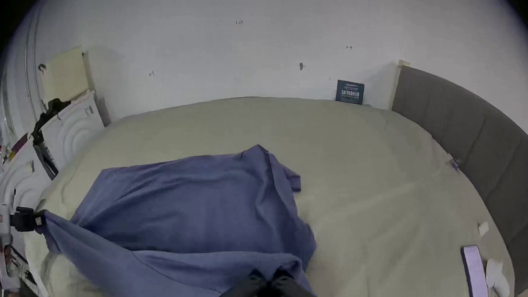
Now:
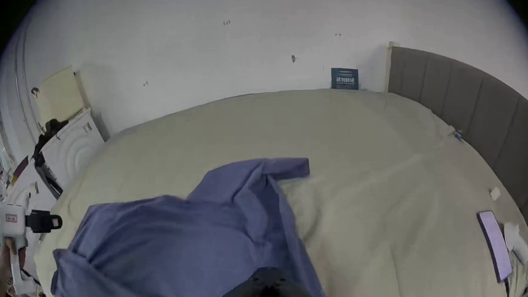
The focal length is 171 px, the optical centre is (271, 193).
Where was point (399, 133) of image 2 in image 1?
[396, 156]
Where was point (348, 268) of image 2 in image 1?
[326, 288]
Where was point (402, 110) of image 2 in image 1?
[403, 131]
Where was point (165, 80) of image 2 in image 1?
[171, 73]
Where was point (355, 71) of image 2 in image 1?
[361, 85]
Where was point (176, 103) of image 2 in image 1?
[180, 97]
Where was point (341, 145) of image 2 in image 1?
[336, 163]
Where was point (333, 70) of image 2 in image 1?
[339, 82]
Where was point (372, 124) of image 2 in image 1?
[370, 143]
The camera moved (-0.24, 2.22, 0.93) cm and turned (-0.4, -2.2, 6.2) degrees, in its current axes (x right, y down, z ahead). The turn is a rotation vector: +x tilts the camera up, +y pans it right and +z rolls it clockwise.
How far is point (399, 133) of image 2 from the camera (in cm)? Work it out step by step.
Match in image 1: (396, 156)
Lens distortion: too large to triangulate
Estimated depth ≈ 37.8 cm
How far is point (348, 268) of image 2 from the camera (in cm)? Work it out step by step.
Match in image 1: (326, 288)
Lens distortion: too large to triangulate
Estimated depth ≈ 18.6 cm
